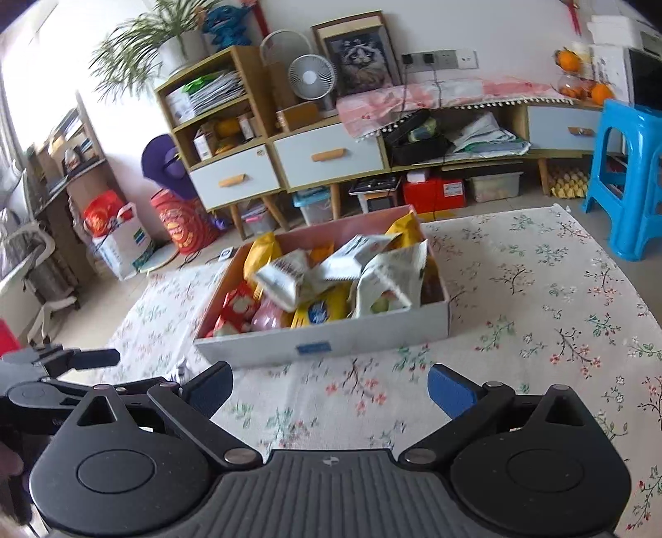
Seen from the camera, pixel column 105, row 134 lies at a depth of 125.6 centimetres.
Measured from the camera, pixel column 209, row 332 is 30.7 centimetres away.
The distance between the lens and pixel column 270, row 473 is 4.9 centimetres.
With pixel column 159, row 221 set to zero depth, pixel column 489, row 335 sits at -132.0 centimetres.
